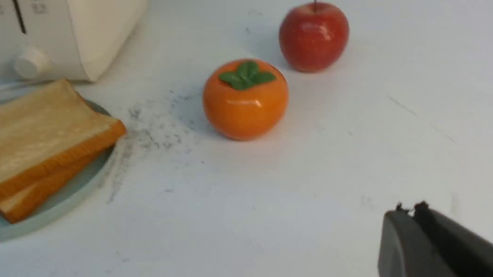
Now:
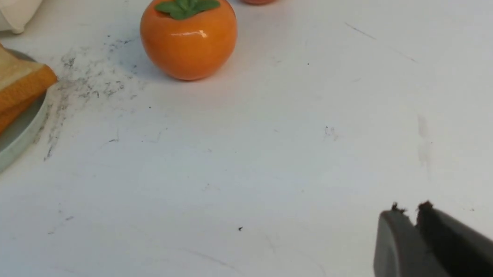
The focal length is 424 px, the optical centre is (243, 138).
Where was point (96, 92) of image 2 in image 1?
[156, 144]
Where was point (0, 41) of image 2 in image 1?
[79, 92]
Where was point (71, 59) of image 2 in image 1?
[137, 110]
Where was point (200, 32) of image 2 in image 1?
[255, 101]
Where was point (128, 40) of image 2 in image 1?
[188, 96]
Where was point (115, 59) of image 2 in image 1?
[175, 114]
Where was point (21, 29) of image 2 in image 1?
[95, 79]
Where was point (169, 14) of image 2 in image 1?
[230, 84]
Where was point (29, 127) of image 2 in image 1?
[98, 174]
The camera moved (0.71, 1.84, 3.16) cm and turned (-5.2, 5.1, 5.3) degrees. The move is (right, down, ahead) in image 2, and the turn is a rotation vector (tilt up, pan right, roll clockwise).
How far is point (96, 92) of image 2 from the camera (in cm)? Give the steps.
Match in image 1: (156, 144)
Lens distortion: small
Corrected for the turn = (156, 144) rotated by (5.2, -5.1, -5.3) degrees = (115, 115)
Disparity in y = 115 − 92 = 23 px
Pixels from centre = 115 − 138 = -23 px
Depth = (focal length × move down − pixels from centre × move ahead) / disparity = (424 × 1.84 − (-23) × 3.16) / 23 = (780.16 − (-72.68)) / 23 = 852.84 / 23 = 37.1 cm
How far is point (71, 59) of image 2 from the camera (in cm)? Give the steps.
Match in image 1: (137, 110)
Lens distortion: small
Corrected for the turn = (137, 110) rotated by (5.2, -5.1, -5.3) degrees = (91, 82)
Disparity in y = 82 − 59 = 23 px
Pixels from centre = 82 − 138 = -56 px
Depth = (focal length × move down − pixels from centre × move ahead) / disparity = (424 × 1.84 − (-56) × 3.16) / 23 = (780.16 − (-176.96)) / 23 = 957.12 / 23 = 41.6 cm
